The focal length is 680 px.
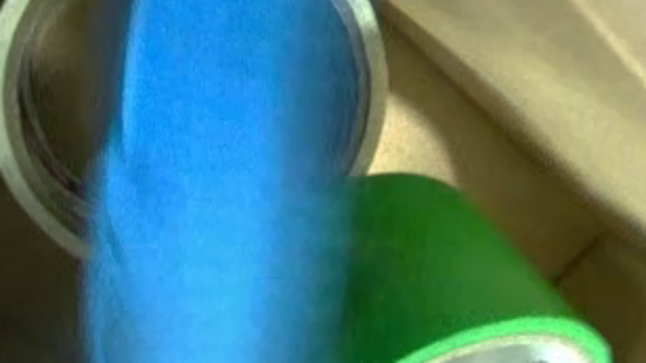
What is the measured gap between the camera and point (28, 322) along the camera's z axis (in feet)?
0.60

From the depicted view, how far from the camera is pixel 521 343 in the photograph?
0.14 meters

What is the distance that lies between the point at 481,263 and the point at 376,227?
0.075 feet

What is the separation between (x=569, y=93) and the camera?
4.93 inches

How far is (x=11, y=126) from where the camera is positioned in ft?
0.48

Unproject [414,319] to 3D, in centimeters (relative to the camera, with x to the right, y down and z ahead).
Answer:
(1.7, 2.6, 13.2)

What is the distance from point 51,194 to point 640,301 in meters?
0.16

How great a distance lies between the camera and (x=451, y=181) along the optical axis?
0.20 meters

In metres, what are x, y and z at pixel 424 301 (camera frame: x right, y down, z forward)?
(0.019, 0.023, 0.134)

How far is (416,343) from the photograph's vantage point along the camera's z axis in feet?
0.42

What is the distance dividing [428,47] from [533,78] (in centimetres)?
5.5

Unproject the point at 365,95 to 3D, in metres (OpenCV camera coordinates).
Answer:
(0.009, -0.020, 0.159)

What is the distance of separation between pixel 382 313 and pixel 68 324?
3.88 inches

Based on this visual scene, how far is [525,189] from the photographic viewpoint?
0.686 ft

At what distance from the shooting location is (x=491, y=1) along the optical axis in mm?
111

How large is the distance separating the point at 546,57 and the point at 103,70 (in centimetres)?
10.2

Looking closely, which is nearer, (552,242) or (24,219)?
(24,219)

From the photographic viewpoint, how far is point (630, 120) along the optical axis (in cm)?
11.4

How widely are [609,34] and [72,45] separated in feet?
0.39
